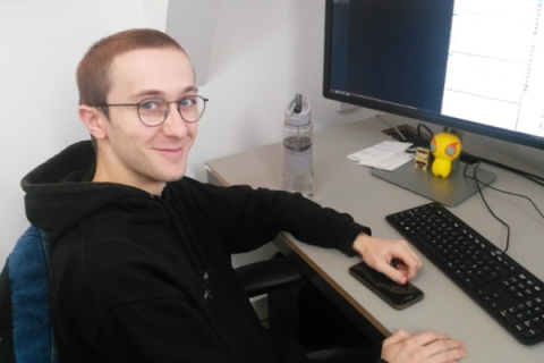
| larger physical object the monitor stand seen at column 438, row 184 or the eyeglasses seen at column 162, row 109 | monitor stand |
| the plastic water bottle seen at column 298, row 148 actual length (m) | 0.20 |
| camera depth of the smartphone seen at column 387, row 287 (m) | 1.30 |
